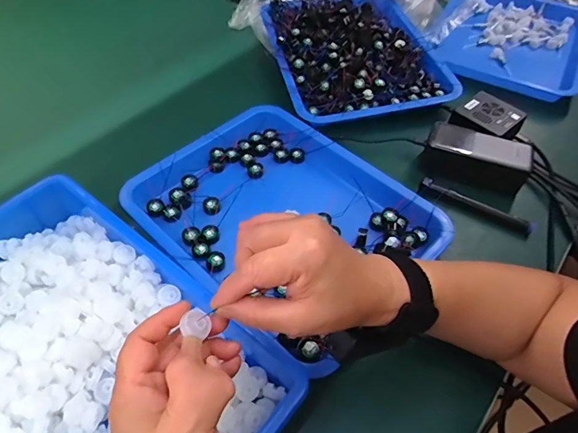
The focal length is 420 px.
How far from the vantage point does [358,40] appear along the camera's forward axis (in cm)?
68.4

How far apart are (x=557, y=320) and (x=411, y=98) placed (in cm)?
41.6

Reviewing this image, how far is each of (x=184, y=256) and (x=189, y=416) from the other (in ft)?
0.750

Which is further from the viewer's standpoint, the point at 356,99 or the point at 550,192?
the point at 356,99

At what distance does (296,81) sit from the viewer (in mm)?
658

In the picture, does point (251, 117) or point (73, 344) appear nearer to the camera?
point (73, 344)

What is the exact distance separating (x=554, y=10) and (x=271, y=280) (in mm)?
961

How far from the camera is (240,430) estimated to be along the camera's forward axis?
0.351m

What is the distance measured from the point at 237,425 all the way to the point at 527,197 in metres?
0.461

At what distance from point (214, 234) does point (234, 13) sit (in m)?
0.536

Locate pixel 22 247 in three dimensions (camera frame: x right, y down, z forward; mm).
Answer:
(-286, 33, 449)

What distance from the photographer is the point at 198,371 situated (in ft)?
0.828

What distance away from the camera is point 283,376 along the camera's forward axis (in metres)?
0.381

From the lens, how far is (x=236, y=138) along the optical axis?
592 millimetres

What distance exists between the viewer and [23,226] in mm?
466

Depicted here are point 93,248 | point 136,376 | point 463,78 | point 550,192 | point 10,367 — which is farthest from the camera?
point 463,78

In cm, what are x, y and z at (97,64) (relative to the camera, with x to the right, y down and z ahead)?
(-37.9, -30.1, 82.9)

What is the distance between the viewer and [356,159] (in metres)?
0.547

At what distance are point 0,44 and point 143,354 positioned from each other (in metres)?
0.824

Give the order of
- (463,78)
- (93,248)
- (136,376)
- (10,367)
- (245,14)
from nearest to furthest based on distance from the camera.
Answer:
(136,376) < (10,367) < (93,248) < (463,78) < (245,14)

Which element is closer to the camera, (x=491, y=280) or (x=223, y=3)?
(x=491, y=280)

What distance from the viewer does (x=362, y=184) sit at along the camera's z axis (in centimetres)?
54.1

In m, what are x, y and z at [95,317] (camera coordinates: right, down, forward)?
(-0.173, 0.090, 0.374)
